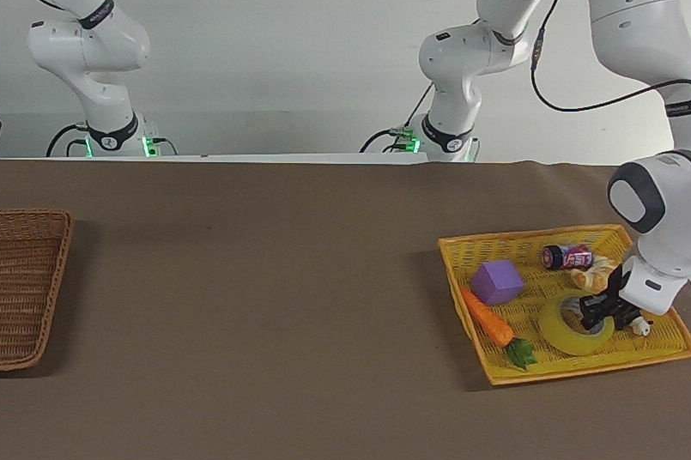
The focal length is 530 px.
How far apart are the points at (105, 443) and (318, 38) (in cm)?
135.1
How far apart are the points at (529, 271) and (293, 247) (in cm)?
48.0
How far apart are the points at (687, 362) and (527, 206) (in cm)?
42.0
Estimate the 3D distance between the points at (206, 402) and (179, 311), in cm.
19.3
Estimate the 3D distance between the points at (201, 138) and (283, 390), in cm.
129.2
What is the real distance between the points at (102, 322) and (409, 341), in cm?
57.6
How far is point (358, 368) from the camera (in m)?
0.947
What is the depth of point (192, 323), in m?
0.992
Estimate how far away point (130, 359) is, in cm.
94.8
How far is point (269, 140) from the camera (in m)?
1.997
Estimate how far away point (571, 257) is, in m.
1.041
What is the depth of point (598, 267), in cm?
103.2
